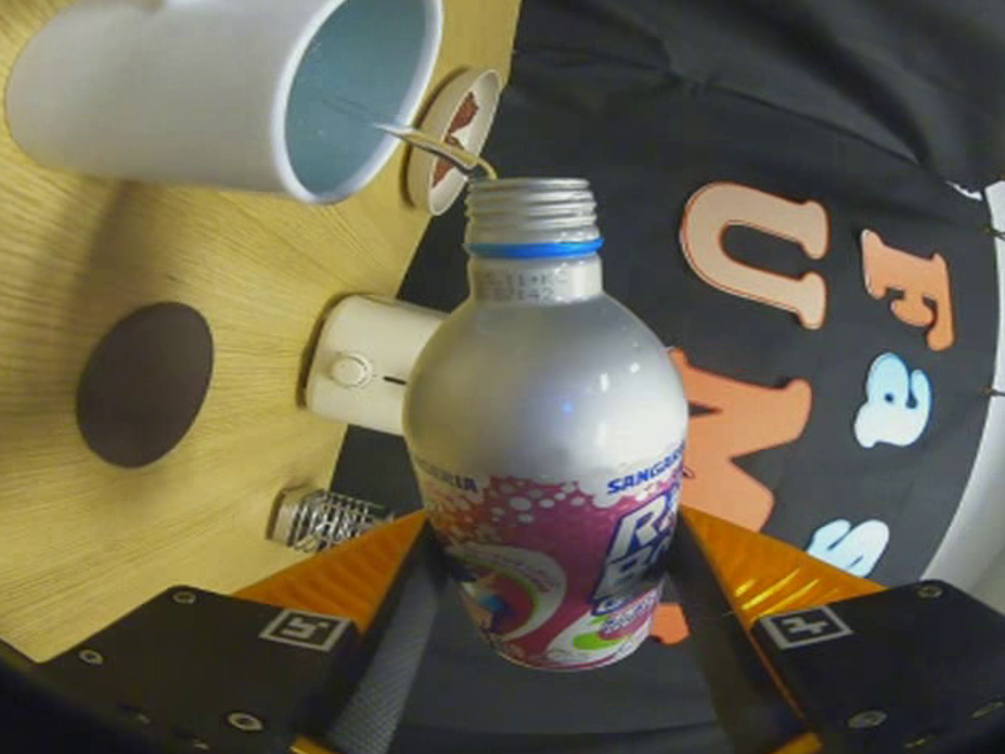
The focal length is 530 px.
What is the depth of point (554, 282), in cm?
10.6
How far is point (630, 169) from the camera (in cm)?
81.3
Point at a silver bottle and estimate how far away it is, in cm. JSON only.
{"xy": [546, 393], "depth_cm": 9.6}
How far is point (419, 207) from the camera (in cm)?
51.7
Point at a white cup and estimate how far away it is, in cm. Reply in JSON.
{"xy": [210, 79], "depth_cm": 8.7}
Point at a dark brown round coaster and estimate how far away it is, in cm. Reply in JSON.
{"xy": [152, 358], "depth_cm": 20.2}
